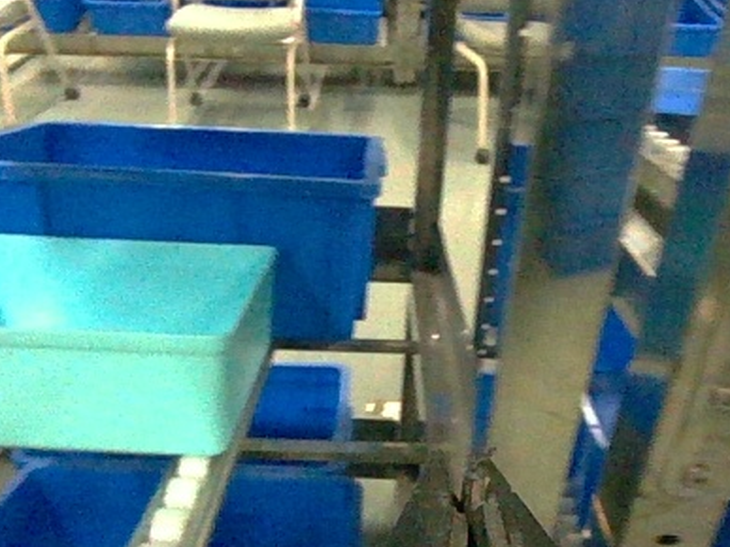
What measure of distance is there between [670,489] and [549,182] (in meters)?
0.19

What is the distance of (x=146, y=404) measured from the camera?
0.56 metres

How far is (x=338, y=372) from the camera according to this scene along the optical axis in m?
1.20

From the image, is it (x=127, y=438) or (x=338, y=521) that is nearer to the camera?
(x=127, y=438)

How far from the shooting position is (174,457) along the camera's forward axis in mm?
597

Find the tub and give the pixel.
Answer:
[38, 342]

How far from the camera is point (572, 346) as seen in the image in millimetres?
287

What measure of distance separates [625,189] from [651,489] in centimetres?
17.6

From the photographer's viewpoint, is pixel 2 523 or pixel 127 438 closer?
pixel 127 438

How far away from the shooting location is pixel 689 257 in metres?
0.32

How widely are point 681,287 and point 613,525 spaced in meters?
0.14

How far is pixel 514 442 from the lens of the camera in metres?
0.31

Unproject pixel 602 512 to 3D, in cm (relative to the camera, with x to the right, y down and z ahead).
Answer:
(13.0, 13.1, 40.9)

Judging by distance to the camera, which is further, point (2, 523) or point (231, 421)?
point (2, 523)

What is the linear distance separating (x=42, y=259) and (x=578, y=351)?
0.62m

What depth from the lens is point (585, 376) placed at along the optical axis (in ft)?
0.96

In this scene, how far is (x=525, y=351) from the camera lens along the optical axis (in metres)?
0.29

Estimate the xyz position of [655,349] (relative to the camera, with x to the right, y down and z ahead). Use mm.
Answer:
(134, 35, 345)
